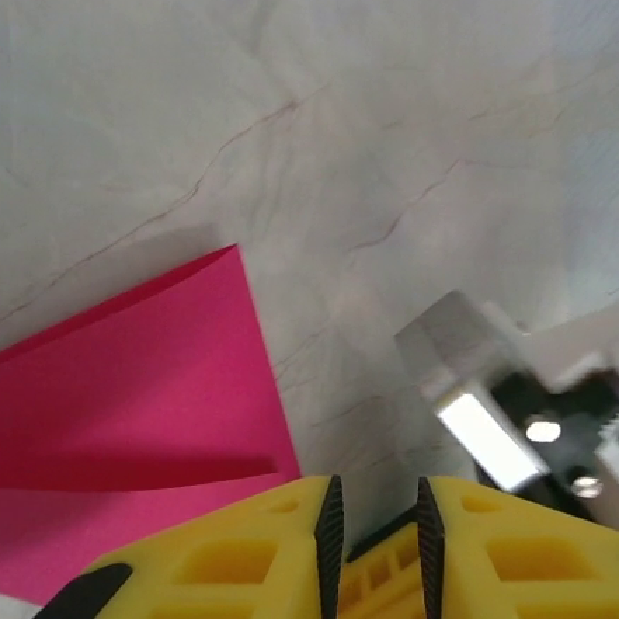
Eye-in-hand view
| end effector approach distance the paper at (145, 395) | 29 millimeters. |
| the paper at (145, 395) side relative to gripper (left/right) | Left. |
